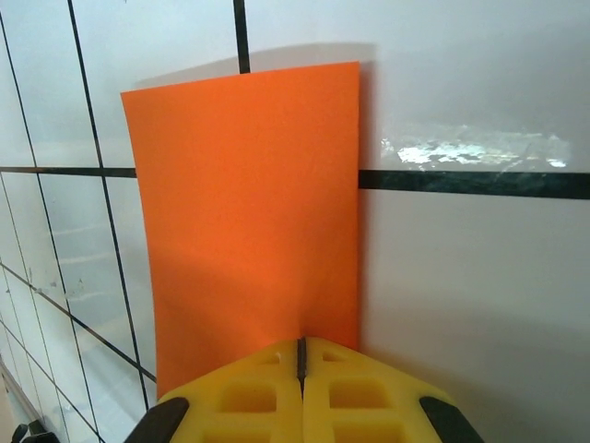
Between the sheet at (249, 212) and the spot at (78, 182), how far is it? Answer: approximately 13.2 cm
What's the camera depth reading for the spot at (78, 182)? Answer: approximately 18.4 cm
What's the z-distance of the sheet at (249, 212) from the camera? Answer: approximately 9.8 cm
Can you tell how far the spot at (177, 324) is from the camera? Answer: approximately 13.8 cm
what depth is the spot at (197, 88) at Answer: approximately 10.1 cm
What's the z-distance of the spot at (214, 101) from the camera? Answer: approximately 9.7 cm
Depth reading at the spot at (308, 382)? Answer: approximately 6.8 cm
